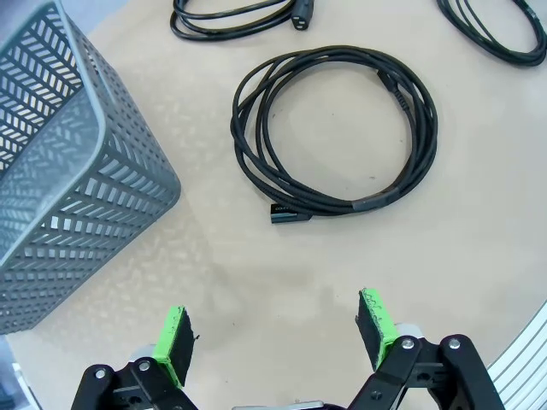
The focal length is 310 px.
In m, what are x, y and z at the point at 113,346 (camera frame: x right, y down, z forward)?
(-0.156, 0.135, 0.254)

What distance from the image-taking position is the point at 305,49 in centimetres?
27.5

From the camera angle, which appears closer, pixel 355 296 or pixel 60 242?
pixel 60 242

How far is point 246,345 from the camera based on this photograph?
0.785ft

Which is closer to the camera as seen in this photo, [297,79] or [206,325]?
[206,325]

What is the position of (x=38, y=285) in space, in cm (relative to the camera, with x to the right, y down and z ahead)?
(-19.9, 6.5, 20.3)

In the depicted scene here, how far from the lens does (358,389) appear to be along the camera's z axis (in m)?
0.221

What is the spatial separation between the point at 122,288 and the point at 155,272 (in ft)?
0.131

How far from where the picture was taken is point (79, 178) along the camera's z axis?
5.56 inches

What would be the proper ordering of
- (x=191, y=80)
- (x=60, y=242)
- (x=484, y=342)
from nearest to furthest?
1. (x=60, y=242)
2. (x=484, y=342)
3. (x=191, y=80)

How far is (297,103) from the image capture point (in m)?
0.267

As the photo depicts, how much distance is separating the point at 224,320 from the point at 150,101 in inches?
8.90

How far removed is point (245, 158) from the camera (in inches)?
10.37

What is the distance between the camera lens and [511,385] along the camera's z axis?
196mm

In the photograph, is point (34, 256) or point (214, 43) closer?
point (34, 256)

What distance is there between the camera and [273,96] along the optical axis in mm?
252

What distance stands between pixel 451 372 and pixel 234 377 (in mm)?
204

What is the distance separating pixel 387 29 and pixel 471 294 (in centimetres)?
26.8

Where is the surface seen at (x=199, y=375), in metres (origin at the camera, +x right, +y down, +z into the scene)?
(-0.064, 0.146, 0.240)

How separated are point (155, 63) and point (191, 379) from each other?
322 mm

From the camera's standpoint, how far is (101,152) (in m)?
0.143

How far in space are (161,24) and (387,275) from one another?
36.3 centimetres

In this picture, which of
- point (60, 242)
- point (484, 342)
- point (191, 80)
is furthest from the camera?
point (191, 80)
